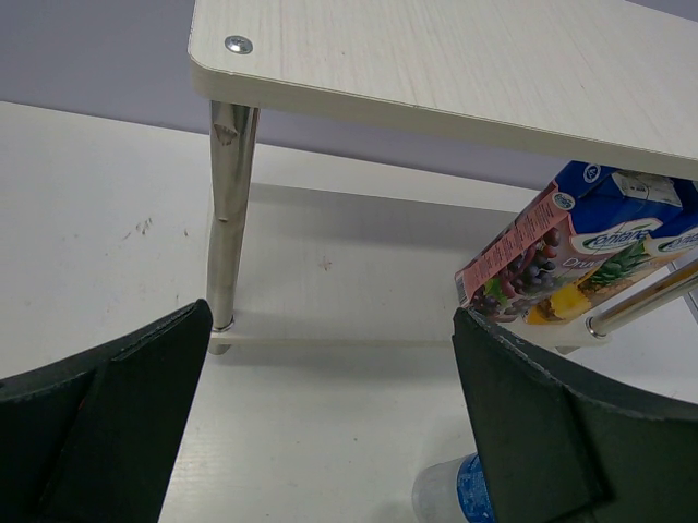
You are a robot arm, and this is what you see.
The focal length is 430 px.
(1) Less than 900 millimetres between the lens and the point at 177,217? Answer yes or no.
Solution: yes
(2) Camera distance of the point at 653,87, in mm? Roughly is fine. Digits only.
Solution: 284
(3) how far away is the point at 177,217 from the point at 518,290
[mm] Roughly is fine. Digits only.
Solution: 408
(4) Range to the point at 395,327, in mm? Roughly is fine. Digits only.
Solution: 461
